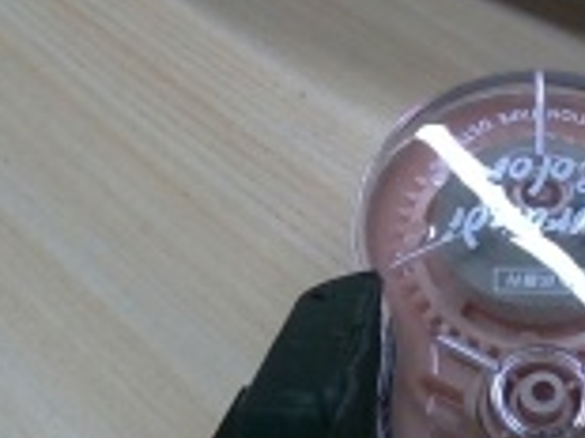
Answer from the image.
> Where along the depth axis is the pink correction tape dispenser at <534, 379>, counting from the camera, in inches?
3.3 in.
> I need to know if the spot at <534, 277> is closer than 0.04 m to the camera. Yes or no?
No.
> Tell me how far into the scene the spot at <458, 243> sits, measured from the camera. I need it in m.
0.097 m.
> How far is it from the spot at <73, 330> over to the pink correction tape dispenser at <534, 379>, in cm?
8.9 cm.
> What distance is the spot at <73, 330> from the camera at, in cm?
14.9 cm.
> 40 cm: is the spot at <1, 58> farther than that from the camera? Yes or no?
No.
